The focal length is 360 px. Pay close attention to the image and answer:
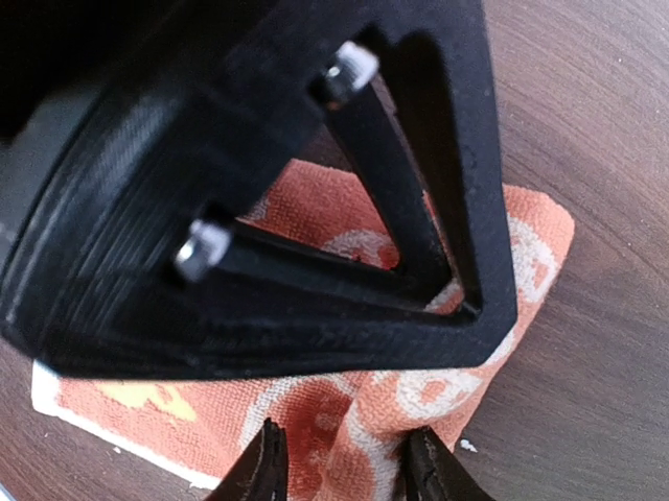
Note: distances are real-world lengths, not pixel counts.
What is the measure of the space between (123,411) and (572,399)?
17.8cm

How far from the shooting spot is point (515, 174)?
13.3 cm

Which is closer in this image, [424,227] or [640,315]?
[424,227]

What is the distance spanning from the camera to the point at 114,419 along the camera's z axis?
0.338ft

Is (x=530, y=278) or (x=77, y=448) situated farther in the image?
(x=77, y=448)

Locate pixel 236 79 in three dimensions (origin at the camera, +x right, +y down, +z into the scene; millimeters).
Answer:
(-9, -14, 27)

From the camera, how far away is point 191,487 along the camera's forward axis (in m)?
0.12

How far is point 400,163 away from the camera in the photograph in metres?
0.08

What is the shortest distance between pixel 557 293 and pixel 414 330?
0.343 ft

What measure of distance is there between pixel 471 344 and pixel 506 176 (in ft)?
0.31

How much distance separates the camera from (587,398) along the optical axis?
0.12 meters

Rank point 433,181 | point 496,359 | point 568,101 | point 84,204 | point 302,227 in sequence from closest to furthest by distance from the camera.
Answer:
point 84,204, point 433,181, point 496,359, point 302,227, point 568,101

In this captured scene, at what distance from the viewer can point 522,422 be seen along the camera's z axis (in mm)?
119

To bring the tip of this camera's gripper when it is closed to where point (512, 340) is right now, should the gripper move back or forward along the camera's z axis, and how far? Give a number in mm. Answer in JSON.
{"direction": "back", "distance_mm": 18}

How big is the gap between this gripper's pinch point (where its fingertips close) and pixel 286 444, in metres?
0.02

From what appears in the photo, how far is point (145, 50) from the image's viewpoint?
0.02m

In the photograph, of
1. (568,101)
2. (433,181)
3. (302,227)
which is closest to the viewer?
(433,181)

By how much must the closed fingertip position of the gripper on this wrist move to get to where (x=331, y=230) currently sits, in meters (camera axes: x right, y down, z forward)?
(-0.004, -0.061, 0.025)

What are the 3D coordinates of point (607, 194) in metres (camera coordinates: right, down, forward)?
(0.125, -0.025, 0.132)

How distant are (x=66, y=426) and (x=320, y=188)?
163 millimetres

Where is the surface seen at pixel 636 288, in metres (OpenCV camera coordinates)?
(0.139, 0.019, 0.125)

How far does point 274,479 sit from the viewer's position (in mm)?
76

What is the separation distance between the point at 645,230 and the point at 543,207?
0.351ft

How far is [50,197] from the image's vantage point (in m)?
0.02

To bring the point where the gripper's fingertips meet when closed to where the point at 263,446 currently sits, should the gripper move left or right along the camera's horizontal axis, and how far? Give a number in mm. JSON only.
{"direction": "left", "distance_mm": 20}

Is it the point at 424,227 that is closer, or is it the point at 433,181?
the point at 433,181
